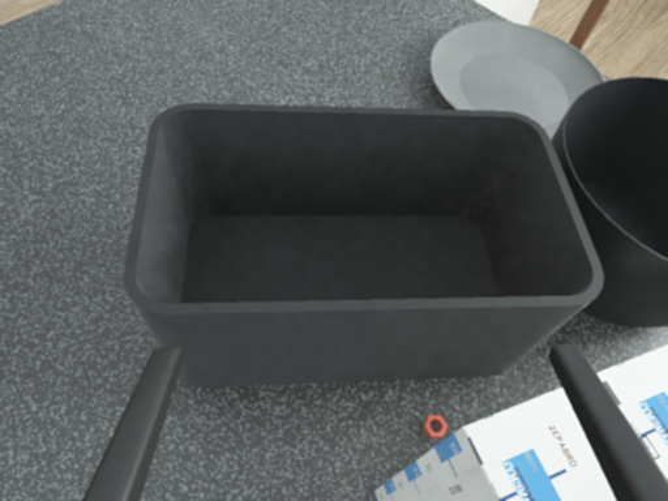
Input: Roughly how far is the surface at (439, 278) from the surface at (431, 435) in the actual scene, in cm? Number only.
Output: 14.6
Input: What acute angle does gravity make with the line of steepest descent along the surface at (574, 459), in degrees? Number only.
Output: 90
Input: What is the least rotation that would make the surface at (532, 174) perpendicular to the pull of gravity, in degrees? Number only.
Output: 90
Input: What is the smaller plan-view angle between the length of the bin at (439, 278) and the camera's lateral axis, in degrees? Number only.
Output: 4
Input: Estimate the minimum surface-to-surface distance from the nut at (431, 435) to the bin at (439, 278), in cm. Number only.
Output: 3.3
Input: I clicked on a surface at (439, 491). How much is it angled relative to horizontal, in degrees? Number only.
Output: 90
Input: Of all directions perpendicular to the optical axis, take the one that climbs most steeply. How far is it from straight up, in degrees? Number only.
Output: 58
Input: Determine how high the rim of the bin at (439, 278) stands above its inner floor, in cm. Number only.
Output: 13.7
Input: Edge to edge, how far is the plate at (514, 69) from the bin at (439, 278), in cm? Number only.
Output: 11.5
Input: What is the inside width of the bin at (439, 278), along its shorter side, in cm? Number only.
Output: 16.2
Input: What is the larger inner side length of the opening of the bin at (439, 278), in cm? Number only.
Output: 29.4
